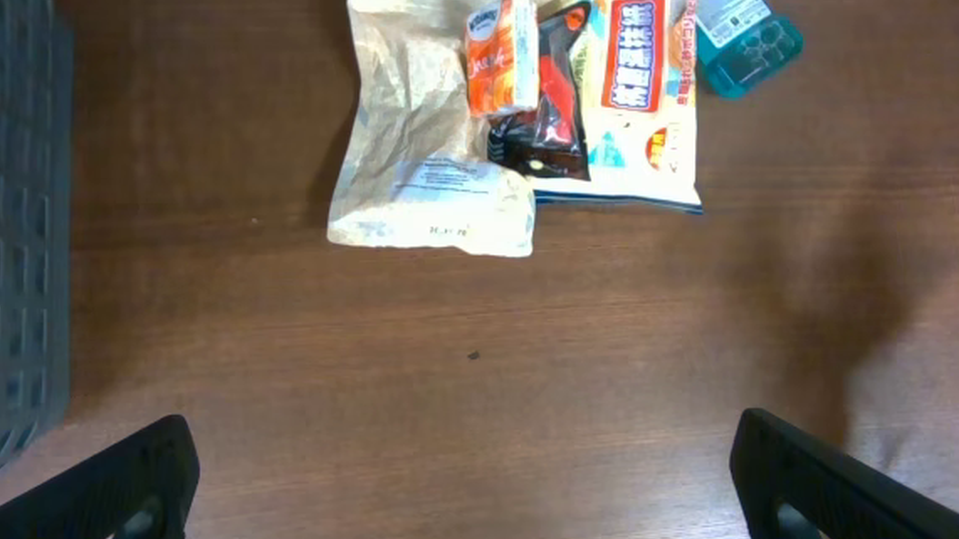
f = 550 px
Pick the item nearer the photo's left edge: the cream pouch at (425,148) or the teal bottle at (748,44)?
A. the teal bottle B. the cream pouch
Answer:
B
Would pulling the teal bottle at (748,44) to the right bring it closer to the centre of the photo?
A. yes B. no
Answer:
B
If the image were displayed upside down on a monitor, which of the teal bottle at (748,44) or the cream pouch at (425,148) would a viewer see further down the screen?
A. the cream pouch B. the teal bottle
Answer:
B
